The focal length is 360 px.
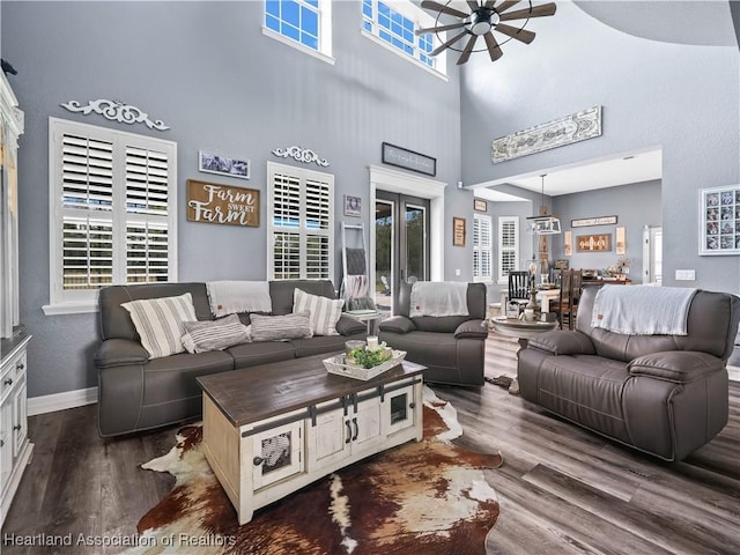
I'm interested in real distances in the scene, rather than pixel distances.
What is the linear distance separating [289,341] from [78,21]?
3.24 meters

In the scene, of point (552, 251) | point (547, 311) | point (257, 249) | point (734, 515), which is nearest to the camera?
point (734, 515)

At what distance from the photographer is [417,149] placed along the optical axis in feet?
18.2

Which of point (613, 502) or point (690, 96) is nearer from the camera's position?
point (613, 502)

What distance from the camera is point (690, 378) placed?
6.54 ft

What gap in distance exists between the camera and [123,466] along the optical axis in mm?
2059

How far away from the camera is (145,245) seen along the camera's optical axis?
3.32 meters

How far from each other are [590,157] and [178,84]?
4874 mm

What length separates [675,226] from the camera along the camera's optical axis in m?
4.10

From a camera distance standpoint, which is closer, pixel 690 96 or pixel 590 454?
pixel 590 454

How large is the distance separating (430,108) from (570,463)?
17.2ft

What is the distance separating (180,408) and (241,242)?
73.8 inches

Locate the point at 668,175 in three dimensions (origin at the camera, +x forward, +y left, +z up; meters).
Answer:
(4.11, -3.42, 1.17)

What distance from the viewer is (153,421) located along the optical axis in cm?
245

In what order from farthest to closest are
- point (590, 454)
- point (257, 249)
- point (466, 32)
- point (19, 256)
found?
point (257, 249) → point (466, 32) → point (19, 256) → point (590, 454)

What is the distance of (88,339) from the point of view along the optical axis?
308 cm

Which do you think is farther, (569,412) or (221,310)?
(221,310)

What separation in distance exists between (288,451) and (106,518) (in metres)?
0.84

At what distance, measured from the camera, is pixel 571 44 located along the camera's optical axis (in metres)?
4.77

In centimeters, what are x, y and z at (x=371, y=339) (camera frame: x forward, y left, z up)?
(228, -1, -39)

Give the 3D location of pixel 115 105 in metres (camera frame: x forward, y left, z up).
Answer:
(3.17, 2.25, 1.52)

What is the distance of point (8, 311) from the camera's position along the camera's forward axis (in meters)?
2.00

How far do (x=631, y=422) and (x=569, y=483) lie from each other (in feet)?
1.92
